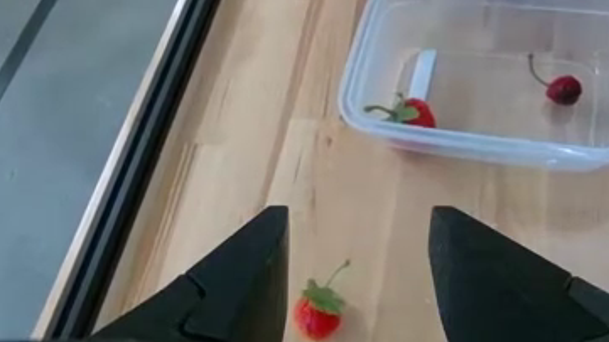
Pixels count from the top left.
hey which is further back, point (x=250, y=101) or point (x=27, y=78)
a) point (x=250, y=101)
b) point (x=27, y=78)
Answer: b
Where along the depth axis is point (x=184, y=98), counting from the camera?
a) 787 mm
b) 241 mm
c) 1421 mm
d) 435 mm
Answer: d
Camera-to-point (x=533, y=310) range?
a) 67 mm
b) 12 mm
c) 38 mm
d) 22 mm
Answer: a
